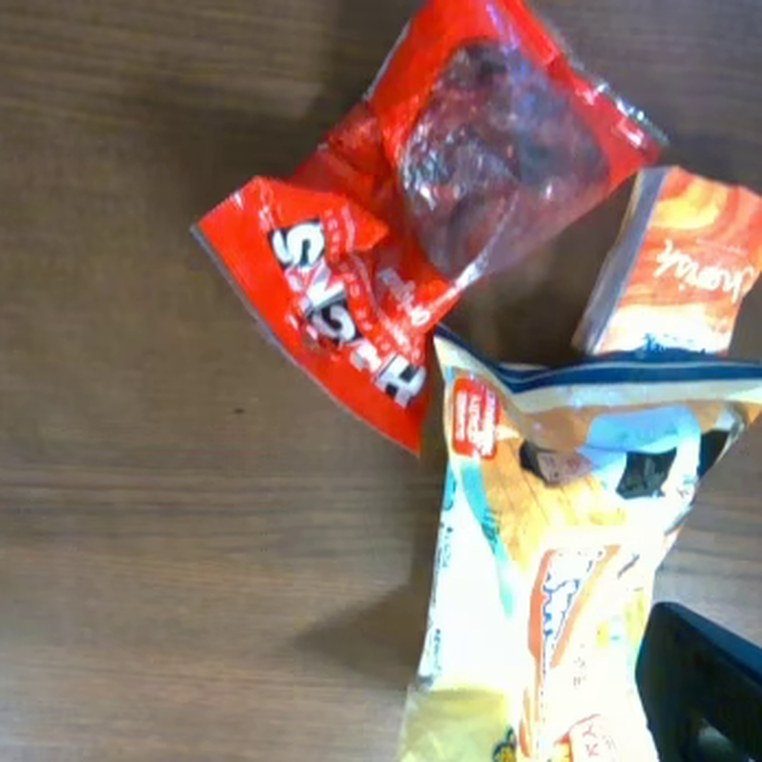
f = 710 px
how much further does the gripper need to advance to be level with the orange packet @ (x=699, y=237)
Give it in centimeters.
Approximately 18.6 cm.

Is the yellow snack bag @ (x=587, y=441) left or right of the robot hand?
Right.

How much distance separates the camera from the red snack packet @ (x=491, y=141)? Give it in centimeters.
Approximately 24.3 cm.

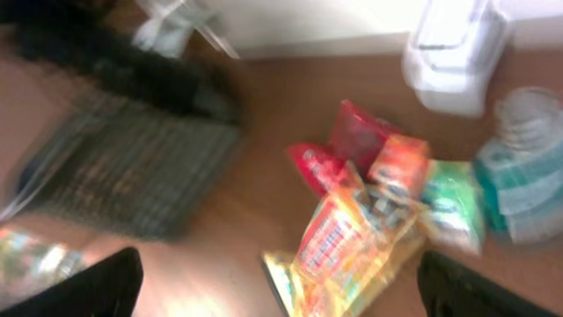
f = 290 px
how much further does the gripper need to advance to be level with the red snack packet @ (x=362, y=132)
Give it in centimeters.
Approximately 34.0 cm.

Is the red snack packet @ (x=362, y=132) left or right of the robot hand?
Right.

